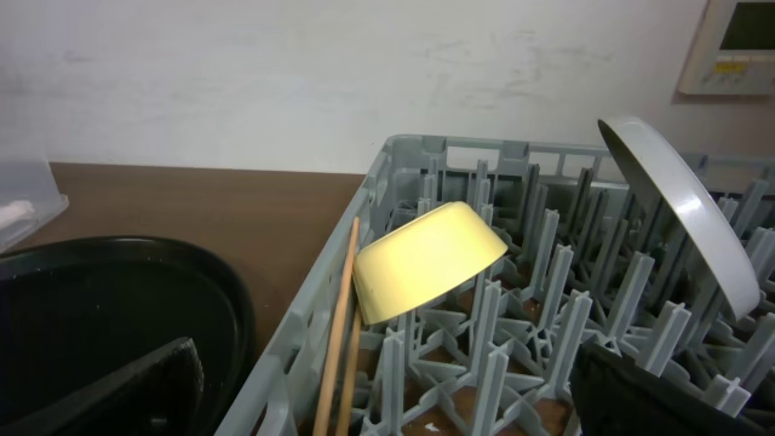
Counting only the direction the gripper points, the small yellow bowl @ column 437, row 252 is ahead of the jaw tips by 0.146 m.
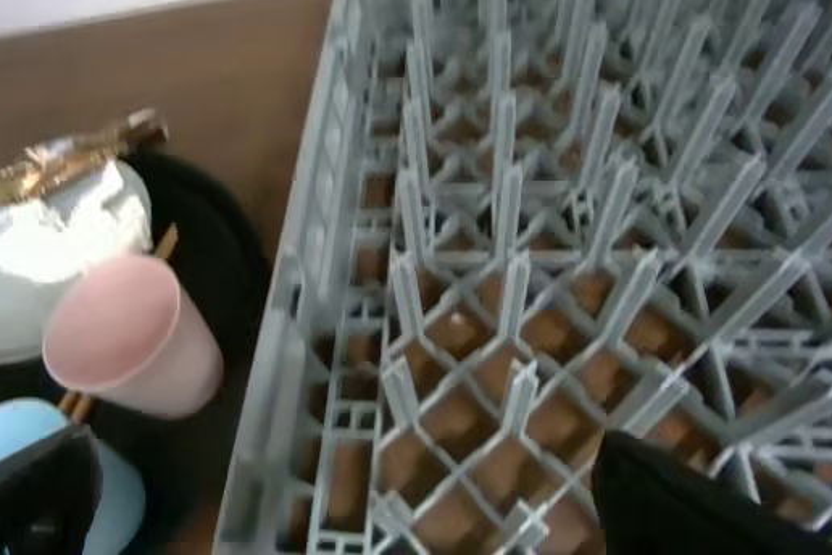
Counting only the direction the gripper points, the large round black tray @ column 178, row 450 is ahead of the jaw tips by 0.170 m.
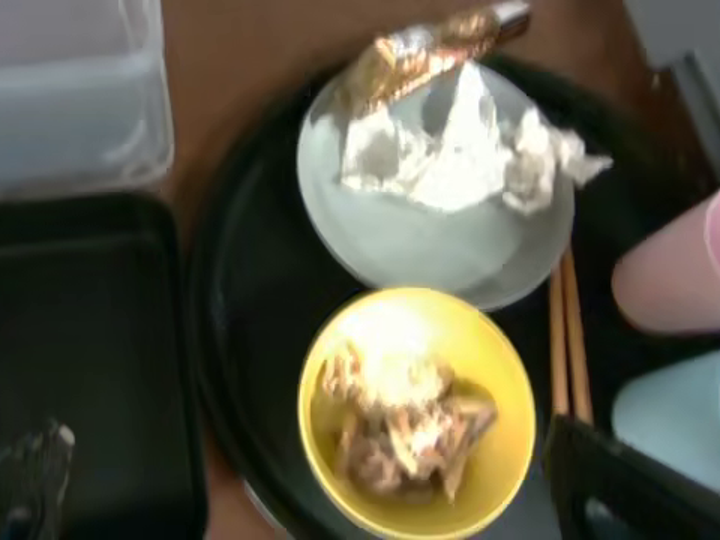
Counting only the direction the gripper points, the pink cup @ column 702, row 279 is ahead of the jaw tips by 0.158 m.
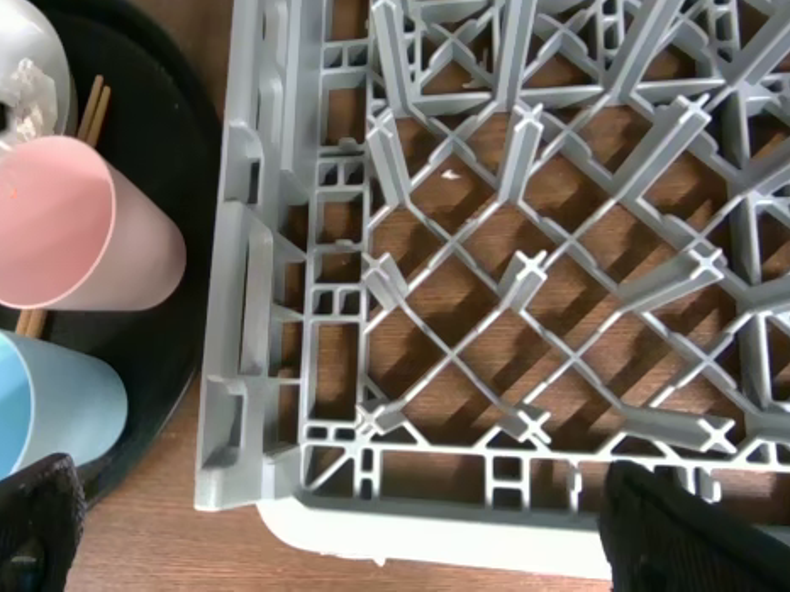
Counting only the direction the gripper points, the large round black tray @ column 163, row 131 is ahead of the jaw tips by 0.274 m.
